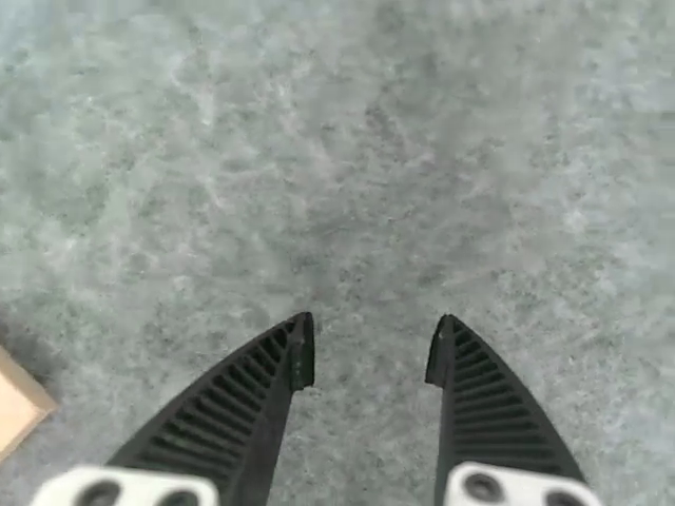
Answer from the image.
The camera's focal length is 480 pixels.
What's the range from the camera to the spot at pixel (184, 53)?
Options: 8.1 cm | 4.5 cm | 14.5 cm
14.5 cm
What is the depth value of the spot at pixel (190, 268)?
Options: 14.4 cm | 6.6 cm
14.4 cm
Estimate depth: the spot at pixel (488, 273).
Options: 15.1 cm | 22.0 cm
15.1 cm
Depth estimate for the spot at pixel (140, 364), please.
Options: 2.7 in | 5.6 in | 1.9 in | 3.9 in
5.6 in
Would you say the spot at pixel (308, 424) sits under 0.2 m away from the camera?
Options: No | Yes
Yes
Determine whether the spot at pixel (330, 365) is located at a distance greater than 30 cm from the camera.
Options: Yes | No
No
